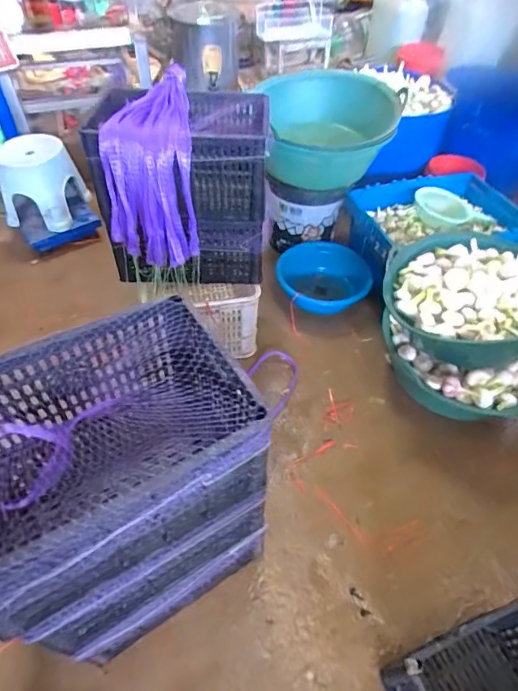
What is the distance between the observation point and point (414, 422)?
4.664 ft

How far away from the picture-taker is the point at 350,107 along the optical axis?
1.57m

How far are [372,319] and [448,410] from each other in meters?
0.45

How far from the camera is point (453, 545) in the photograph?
45.48 inches

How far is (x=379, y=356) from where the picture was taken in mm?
1544

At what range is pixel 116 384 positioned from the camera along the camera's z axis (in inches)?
30.81

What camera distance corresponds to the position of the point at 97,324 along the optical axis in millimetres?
670

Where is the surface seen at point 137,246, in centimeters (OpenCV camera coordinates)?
(-32.4, -26.4, 115.7)

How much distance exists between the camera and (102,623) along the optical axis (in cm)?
80.6

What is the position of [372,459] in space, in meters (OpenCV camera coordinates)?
(0.343, 0.344, 1.316)

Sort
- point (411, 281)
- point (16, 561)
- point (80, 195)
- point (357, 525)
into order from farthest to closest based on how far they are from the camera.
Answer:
point (80, 195) > point (411, 281) > point (357, 525) > point (16, 561)

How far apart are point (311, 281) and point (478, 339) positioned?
749 millimetres

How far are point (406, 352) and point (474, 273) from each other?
30.5 cm

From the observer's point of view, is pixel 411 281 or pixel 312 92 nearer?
pixel 411 281

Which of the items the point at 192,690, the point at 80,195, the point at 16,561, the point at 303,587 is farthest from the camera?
the point at 80,195

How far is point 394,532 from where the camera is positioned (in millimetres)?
1163

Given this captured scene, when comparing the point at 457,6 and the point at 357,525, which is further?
the point at 457,6

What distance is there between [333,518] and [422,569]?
25.2cm

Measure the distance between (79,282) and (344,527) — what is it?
135.1 cm

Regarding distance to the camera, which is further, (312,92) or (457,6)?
(457,6)

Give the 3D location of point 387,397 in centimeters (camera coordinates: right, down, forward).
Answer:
(43.1, 17.4, 146.7)

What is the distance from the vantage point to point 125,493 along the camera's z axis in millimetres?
508

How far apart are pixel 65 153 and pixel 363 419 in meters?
1.52
